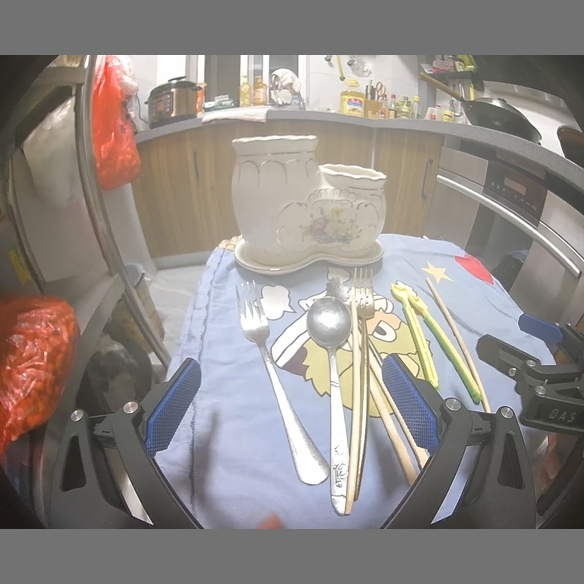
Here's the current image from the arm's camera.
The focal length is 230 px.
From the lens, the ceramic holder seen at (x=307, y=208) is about 7.8 inches away.
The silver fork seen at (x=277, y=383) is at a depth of 6.2 inches.
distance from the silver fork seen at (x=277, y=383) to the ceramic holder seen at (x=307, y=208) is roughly 6.1 inches
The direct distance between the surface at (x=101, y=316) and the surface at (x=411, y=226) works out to 37.2 inches.
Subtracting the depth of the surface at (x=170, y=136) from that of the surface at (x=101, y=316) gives -16.6 inches.
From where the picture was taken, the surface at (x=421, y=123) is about 18.8 inches away.
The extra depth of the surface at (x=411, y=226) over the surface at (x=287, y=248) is 20.1 inches.
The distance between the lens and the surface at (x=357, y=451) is 4.4 inches.
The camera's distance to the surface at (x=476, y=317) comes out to 8.0 inches.
